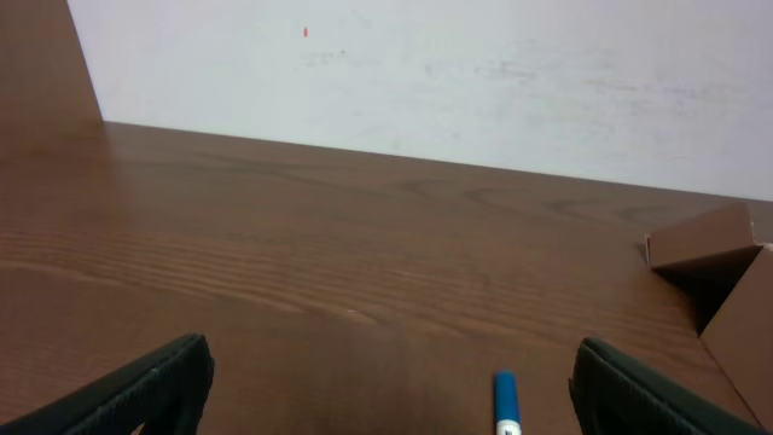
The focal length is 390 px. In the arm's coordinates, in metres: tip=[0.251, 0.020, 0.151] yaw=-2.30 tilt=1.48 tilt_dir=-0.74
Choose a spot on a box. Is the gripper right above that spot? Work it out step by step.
Box: at (707, 254)
Spot straight below the gripper: below the picture
Gap right in the picture ≈ 0.284 m
Gap up in the picture ≈ 0.207 m
Picture right, in the arm's axes = (cos(yaw), sin(yaw)) = (cos(-2.30), sin(-2.30)) = (-0.666, -0.746)
Picture up, in the arm's axes = (-sin(yaw), cos(yaw)) = (0.746, -0.666)
Move = gap right * picture right + gap up * picture up = 0.284 * (-0.666, -0.746) + 0.207 * (0.746, -0.666) = (-0.035, -0.350) m
New position = tip + move = (0.251, 0.020) + (-0.035, -0.350) = (0.216, -0.330) m
Distance to move = sqrt((-0.035)^2 + (-0.350)^2) = 0.352 m
Lined up (within 0.02 m)? 0.352 >= 0.02, so no
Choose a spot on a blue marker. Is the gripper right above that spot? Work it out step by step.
Blue marker: at (505, 393)
Spot straight below the gripper: below the picture
Gap right in the picture ≈ 0.094 m
Gap up in the picture ≈ 0.102 m
Picture right, in the arm's axes = (cos(yaw), sin(yaw)) = (cos(-2.30), sin(-2.30)) = (-0.666, -0.746)
Picture up, in the arm's axes = (-sin(yaw), cos(yaw)) = (0.746, -0.666)
Move = gap right * picture right + gap up * picture up = 0.094 * (-0.666, -0.746) + 0.102 * (0.746, -0.666) = (0.013, -0.138) m
New position = tip + move = (0.251, 0.020) + (0.013, -0.138) = (0.264, -0.118) m
Distance to move = sqrt(0.013^2 + (-0.138)^2) = 0.139 m
Lined up (within 0.02 m)? 0.139 >= 0.02, so no
